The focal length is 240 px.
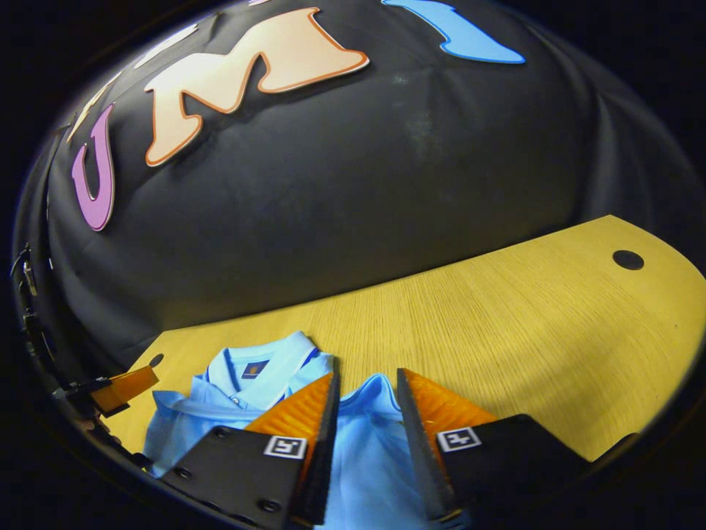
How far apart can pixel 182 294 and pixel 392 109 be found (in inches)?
18.98

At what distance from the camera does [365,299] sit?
1.049 feet

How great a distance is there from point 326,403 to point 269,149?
30.3 centimetres

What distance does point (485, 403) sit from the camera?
0.123 meters

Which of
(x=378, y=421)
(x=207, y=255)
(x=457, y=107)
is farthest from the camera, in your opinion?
(x=207, y=255)

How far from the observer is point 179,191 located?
26.7 cm

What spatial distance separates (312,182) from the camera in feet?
0.904

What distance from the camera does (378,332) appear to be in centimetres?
24.9

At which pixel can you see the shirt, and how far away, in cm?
[363, 433], 13.3 cm

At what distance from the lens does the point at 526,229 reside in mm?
301

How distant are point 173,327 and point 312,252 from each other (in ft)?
1.390

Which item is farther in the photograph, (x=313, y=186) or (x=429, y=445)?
(x=313, y=186)

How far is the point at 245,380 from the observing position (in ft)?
0.769

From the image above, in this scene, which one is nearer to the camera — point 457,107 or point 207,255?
point 457,107

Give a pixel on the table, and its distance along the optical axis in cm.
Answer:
(518, 317), 18.5 cm

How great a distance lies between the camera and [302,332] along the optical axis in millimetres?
284

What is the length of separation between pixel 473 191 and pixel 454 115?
123mm

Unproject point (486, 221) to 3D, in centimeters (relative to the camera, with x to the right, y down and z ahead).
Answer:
(19.3, -7.4, 29.7)

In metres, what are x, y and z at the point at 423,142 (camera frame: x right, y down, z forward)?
(0.086, -0.175, 0.248)

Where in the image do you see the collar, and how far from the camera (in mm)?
[260,368], 250 mm
